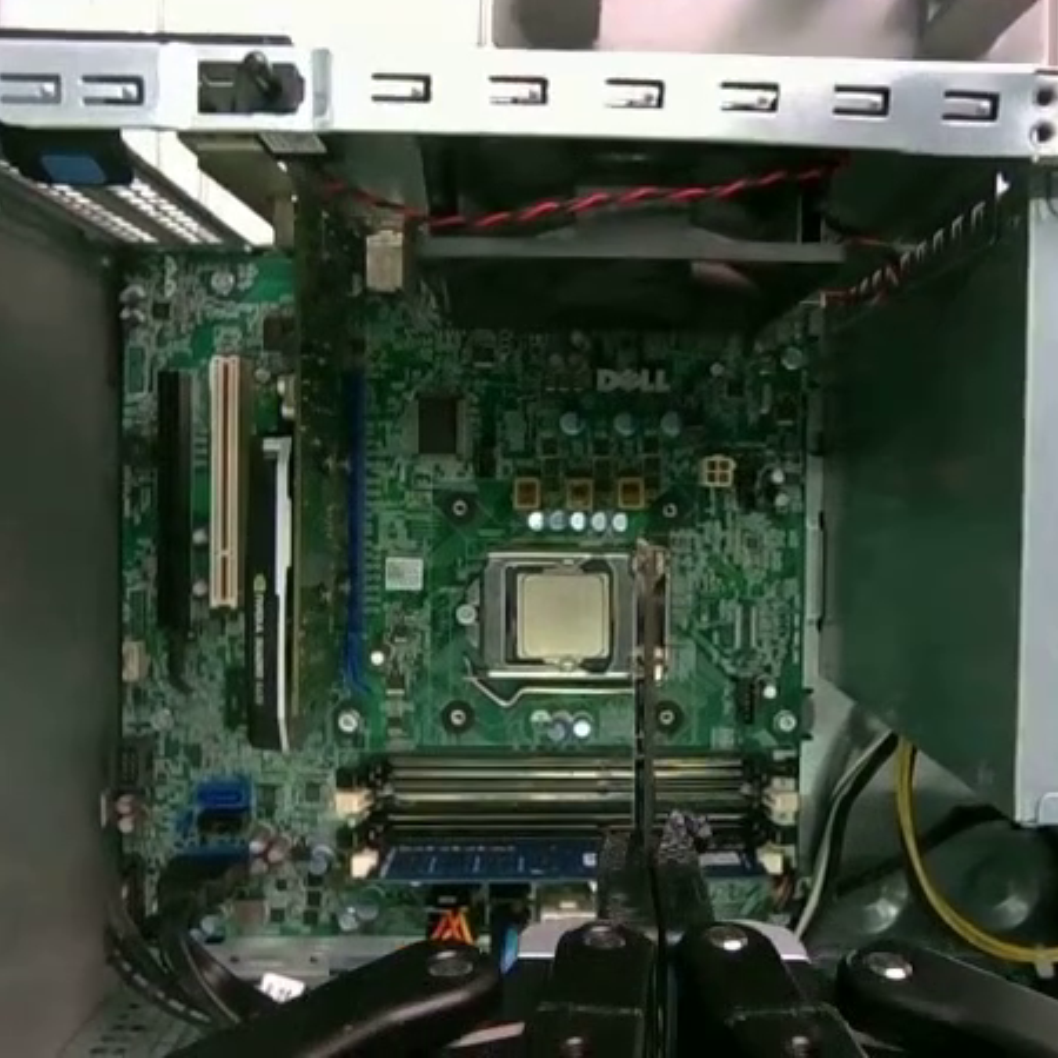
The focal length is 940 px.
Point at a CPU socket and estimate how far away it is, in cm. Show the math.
Position in the image: (558, 633)
Edges: (556, 553), (556, 692)
Size in the image = 692 - 553 = 139 px
Actual size ≈ 4.9 cm
Distance = focal length × actual size / size in the image = 940 × 4.9 / 139 = 33.1 cm
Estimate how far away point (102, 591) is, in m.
0.320
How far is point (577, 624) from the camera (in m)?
0.331
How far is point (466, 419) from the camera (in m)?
0.334
